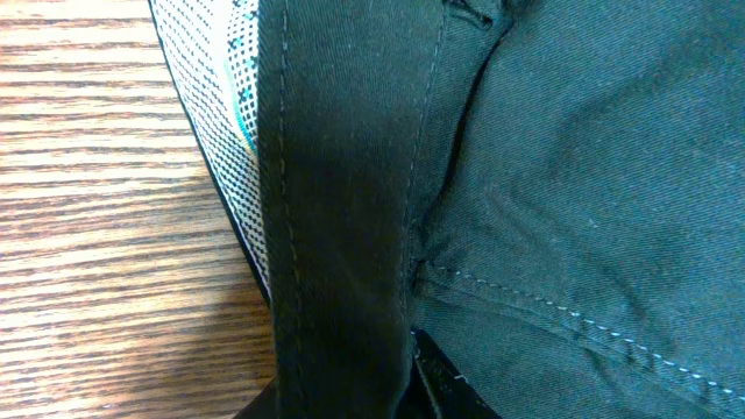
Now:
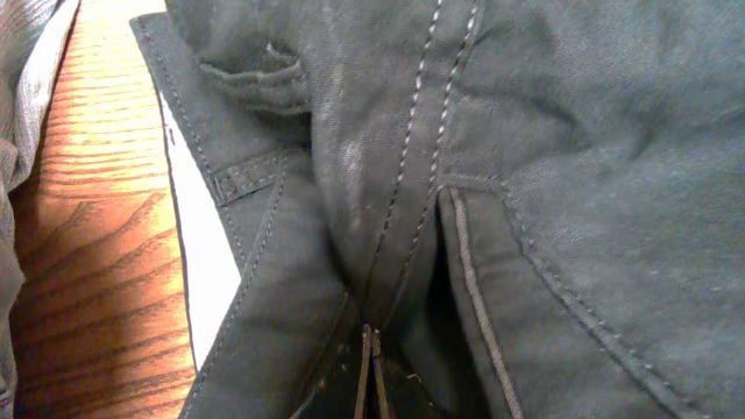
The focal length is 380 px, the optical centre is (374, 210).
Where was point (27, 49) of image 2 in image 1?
out of view
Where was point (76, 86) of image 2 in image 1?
out of view
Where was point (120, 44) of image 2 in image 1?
out of view
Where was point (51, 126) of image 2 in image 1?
out of view
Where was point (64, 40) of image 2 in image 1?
out of view
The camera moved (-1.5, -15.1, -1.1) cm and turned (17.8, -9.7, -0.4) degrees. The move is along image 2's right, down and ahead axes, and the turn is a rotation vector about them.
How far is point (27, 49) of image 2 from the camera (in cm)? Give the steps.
Match in image 1: out of view, so can't triangulate
Depth ≈ 16.2 cm
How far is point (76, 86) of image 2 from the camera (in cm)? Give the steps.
Match in image 1: out of view, so can't triangulate
Depth ≈ 17.2 cm
